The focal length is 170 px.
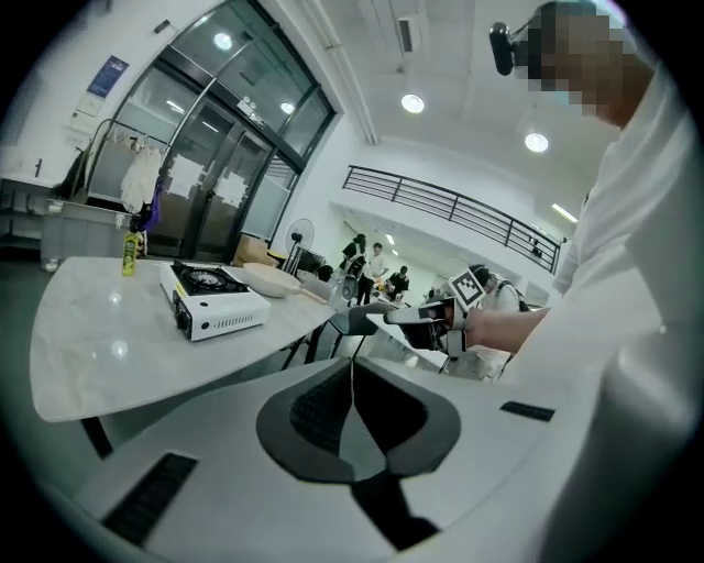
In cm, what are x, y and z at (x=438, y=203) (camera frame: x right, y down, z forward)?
(212.8, -185.6, 355.8)

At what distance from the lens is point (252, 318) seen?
45.1cm

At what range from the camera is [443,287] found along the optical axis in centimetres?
31.1

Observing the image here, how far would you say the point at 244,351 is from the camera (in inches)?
14.31

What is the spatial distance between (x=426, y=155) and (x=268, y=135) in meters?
3.786

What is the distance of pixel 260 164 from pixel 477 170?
16.248ft

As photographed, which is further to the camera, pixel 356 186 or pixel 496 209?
pixel 356 186

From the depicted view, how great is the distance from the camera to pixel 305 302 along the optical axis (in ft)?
2.960

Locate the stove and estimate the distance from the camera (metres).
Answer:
(211, 300), 0.356 metres

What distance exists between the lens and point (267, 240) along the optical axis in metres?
3.514

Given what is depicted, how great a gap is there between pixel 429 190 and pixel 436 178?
38.5 cm

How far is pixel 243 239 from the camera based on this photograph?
8.846 feet

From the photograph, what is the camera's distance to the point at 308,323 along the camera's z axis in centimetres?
67.3

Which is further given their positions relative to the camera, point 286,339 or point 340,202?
point 340,202

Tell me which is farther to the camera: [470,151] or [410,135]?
[410,135]

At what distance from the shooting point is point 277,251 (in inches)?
139.52

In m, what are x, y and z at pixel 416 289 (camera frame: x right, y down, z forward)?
(2.550, 0.374, 6.194)

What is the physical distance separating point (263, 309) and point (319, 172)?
405.9 centimetres
